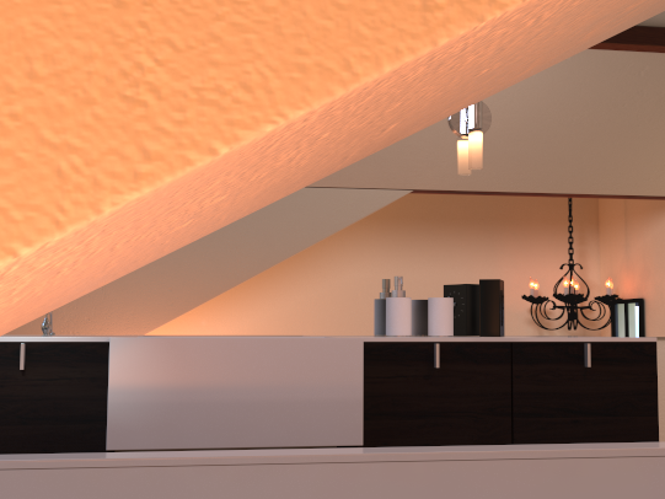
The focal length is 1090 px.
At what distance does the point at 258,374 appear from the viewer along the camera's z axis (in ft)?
8.85

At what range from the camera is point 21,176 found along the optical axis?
0.31 meters

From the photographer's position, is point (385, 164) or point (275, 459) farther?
point (385, 164)

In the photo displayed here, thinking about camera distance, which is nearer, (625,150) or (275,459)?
(275,459)

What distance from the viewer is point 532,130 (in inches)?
131

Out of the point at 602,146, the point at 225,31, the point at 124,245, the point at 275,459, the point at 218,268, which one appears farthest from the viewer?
the point at 602,146

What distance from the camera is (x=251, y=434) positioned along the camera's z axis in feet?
8.81

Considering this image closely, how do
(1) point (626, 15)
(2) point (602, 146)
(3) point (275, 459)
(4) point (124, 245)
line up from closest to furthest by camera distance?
(4) point (124, 245) → (1) point (626, 15) → (3) point (275, 459) → (2) point (602, 146)

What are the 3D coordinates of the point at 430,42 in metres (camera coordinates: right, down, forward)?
(0.03, -0.06, 0.33)

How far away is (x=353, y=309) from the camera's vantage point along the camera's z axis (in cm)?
319

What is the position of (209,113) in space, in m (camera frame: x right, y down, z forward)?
(-0.04, -0.04, 0.32)

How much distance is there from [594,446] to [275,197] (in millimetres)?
1559

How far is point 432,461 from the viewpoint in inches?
76.0

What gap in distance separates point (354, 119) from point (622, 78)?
3.15 meters

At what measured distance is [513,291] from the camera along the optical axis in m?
3.26

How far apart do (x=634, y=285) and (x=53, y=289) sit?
3.06 m

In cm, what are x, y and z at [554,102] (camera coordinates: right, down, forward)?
(69, -46, 334)

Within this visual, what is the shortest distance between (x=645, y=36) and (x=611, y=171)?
1.51ft

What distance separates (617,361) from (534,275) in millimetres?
454

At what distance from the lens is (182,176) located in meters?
0.32

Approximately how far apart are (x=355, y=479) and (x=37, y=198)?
65.4 inches

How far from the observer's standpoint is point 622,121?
3.36 metres
